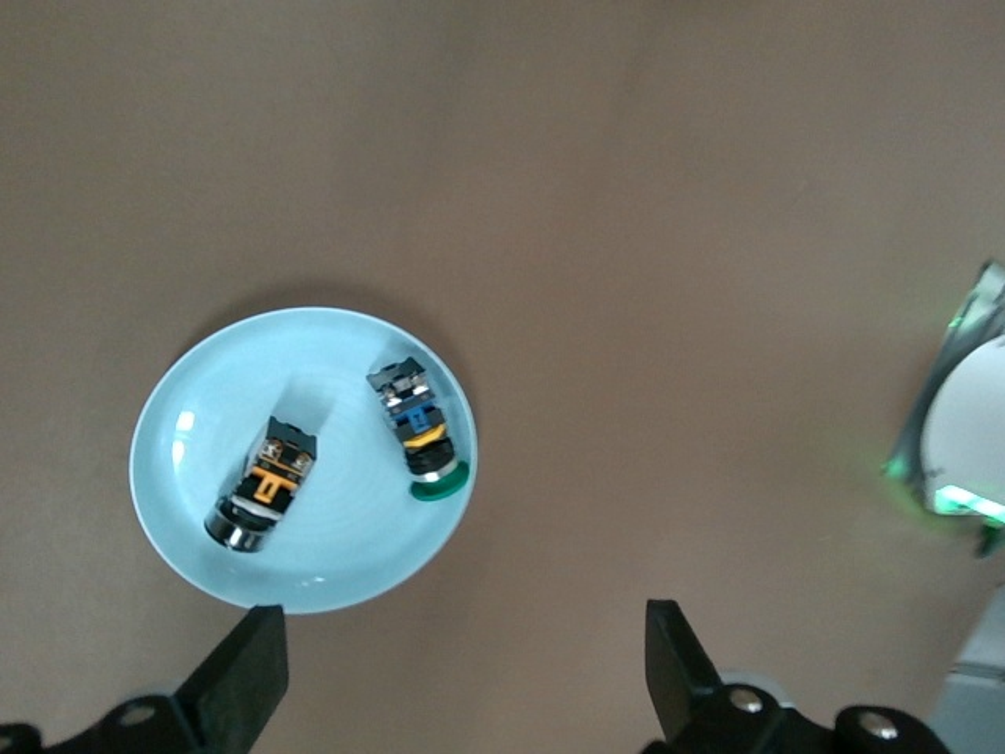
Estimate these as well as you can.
(1) the blue plate at column 354, row 534, width
Options: 0.18m | 0.35m
Solution: 0.18m
